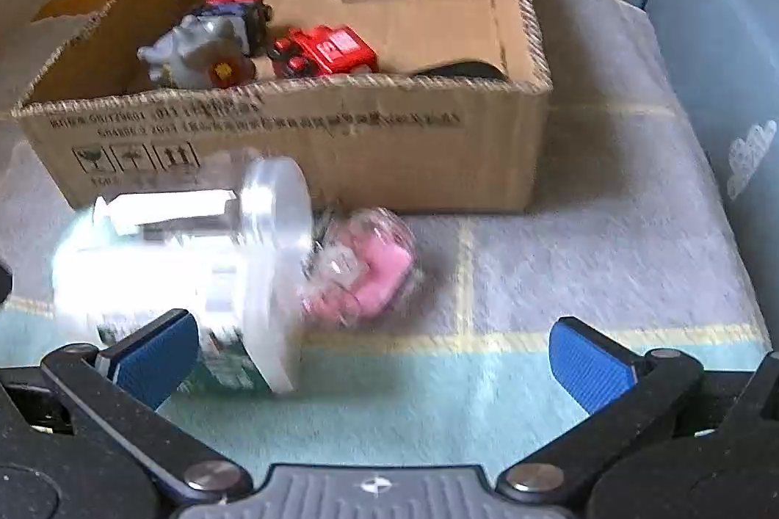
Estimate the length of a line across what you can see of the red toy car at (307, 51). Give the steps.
Actual span ~ 5.6 cm
Edges: (268, 54), (370, 48)
Apparent span = sqrt((370 - 268)**2 + (54 - 48)**2) = 102 px
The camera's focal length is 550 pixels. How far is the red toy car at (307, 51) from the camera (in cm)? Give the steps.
Distance = focal length * actual span / apparent span = 550 * 5.6 / 102 = 30.2 cm
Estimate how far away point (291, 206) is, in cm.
22.5
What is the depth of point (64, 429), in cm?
7.9
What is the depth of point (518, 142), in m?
0.223
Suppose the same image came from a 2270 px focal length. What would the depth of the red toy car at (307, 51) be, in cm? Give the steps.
Distance = focal length * actual span / apparent span = 2270 * 5.6 / 102 = 124.6 cm
